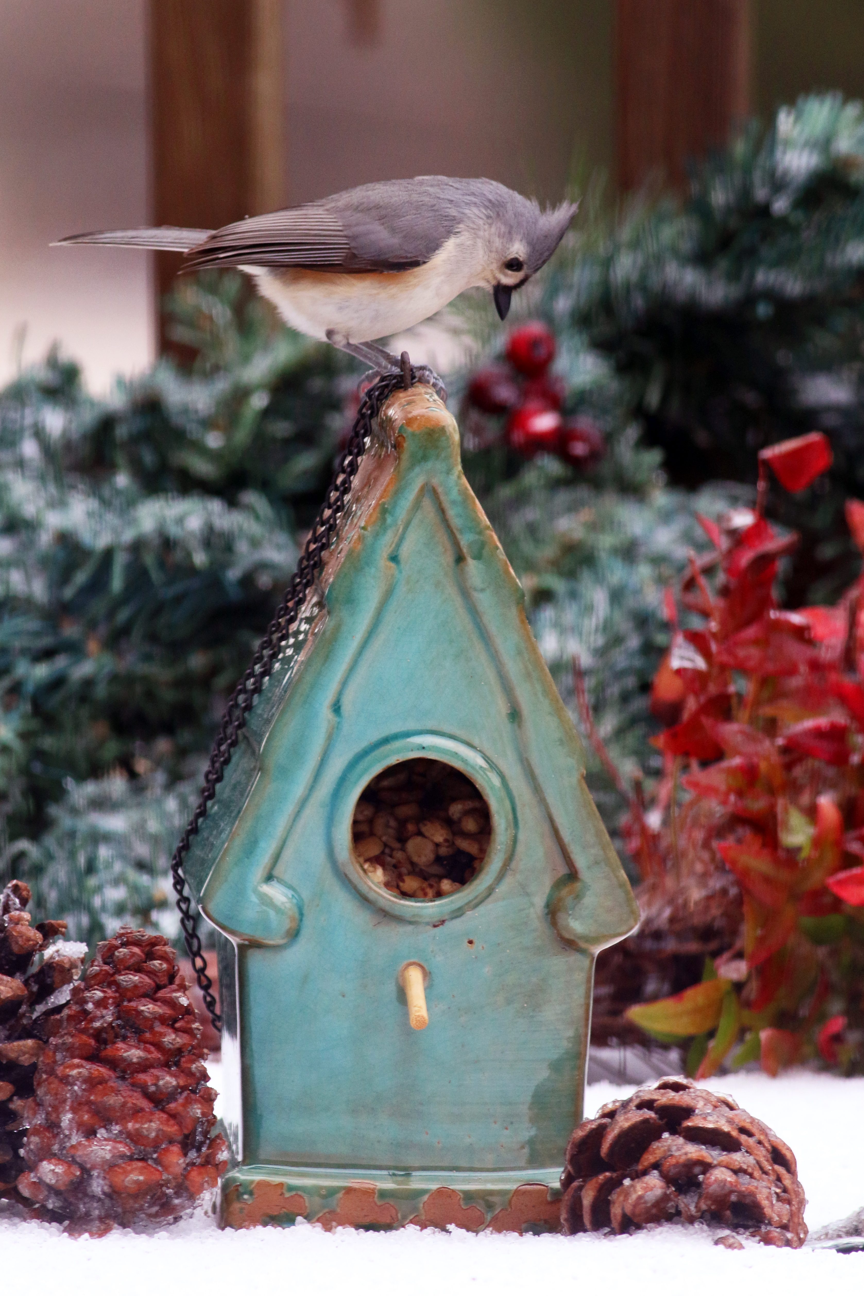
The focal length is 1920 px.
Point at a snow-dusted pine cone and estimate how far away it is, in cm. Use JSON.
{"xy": [123, 1097], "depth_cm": 51.6}
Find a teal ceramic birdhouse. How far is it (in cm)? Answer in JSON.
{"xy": [407, 880], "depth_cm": 55.3}
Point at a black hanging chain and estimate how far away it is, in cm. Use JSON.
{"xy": [275, 647], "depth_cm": 58.1}
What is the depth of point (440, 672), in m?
0.54
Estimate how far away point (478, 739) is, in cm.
54.0
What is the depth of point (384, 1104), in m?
0.54
